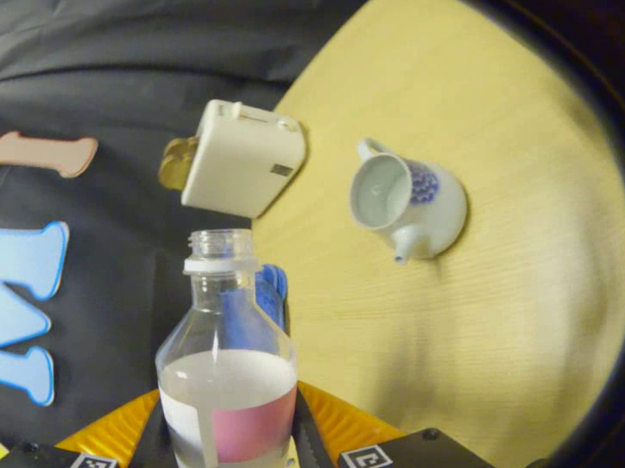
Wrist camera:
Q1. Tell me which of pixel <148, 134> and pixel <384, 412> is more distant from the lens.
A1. Pixel <148, 134>.

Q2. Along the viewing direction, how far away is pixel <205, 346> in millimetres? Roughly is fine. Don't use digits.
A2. Ninety millimetres.

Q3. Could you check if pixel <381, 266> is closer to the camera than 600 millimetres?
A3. Yes.

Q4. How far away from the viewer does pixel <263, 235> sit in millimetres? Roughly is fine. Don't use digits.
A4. Five hundred thirty-seven millimetres.

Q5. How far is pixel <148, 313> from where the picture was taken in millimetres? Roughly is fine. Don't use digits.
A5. Three hundred ninety-one millimetres.

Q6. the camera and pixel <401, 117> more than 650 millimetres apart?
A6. No.

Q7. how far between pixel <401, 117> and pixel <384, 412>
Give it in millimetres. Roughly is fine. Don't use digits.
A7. Three hundred thirty-three millimetres.

